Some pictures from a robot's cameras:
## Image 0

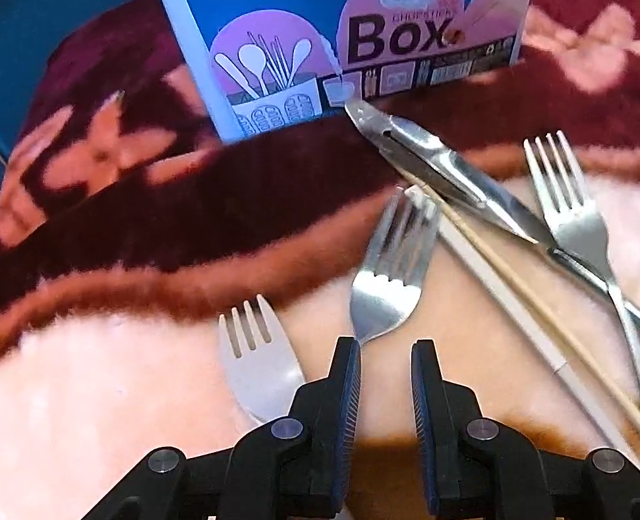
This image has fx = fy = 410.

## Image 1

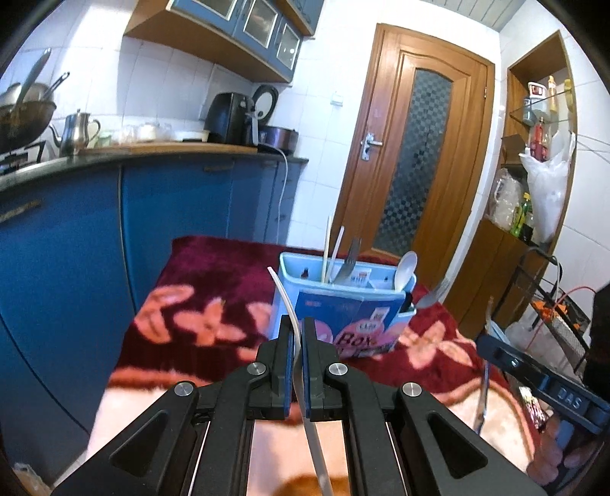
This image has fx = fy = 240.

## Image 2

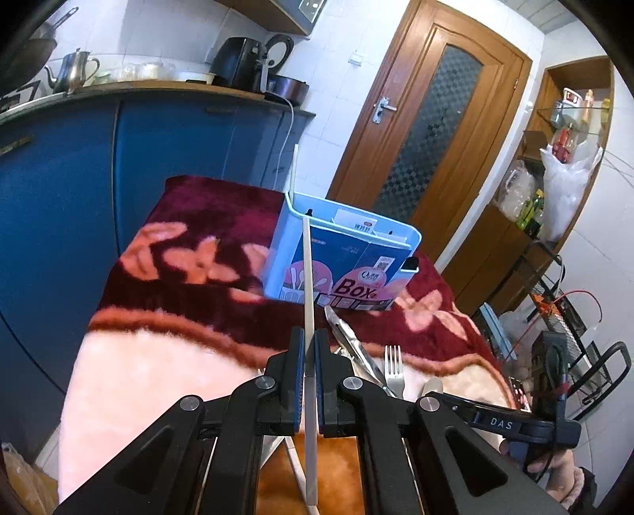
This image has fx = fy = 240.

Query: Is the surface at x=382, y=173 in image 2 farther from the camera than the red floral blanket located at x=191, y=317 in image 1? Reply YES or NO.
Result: YES
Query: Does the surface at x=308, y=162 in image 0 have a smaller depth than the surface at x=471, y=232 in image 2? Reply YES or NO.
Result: YES
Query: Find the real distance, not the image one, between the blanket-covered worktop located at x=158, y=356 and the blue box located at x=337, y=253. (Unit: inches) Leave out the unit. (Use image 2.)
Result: 7.7
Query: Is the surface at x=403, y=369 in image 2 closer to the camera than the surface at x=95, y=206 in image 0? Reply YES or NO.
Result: NO
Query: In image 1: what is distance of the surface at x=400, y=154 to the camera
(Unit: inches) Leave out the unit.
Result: 48.7
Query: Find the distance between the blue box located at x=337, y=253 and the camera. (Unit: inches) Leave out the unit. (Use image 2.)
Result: 9.4
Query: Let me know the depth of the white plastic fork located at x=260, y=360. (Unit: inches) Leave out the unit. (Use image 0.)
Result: 5.4
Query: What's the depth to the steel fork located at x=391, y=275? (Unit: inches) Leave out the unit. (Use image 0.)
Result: 5.6
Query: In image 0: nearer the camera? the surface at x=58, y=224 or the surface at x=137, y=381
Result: surface at x=137, y=381
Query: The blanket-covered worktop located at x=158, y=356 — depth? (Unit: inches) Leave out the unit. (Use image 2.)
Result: 6.8
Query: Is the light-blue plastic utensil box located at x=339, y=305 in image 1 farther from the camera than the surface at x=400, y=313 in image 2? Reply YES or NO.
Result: NO
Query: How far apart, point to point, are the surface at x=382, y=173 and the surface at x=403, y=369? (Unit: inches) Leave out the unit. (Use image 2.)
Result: 52.6
